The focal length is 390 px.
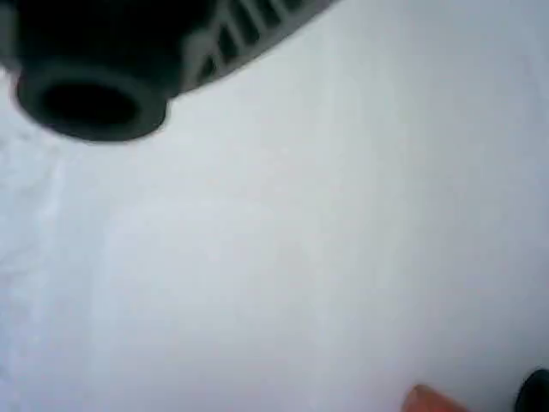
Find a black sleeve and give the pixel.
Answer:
(90, 90)

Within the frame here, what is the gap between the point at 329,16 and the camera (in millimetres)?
192

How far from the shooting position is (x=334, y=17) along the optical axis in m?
0.192
